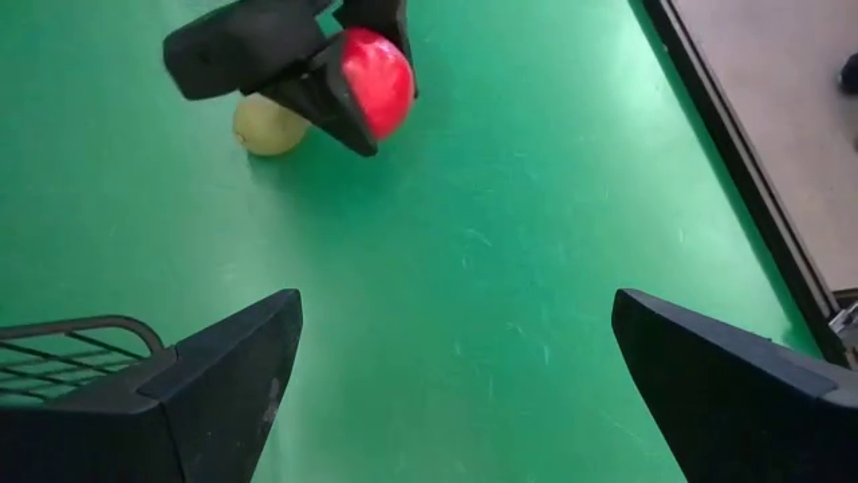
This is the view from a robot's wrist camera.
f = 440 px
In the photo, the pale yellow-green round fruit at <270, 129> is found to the left of the gripper.
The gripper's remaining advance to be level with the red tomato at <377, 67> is 17.2 cm.
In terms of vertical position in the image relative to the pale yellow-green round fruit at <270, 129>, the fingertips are further down.
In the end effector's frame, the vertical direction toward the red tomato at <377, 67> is up.
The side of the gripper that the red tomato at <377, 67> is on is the left.
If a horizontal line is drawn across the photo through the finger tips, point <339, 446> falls below it.
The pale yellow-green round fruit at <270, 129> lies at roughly 30.7 cm from the camera.
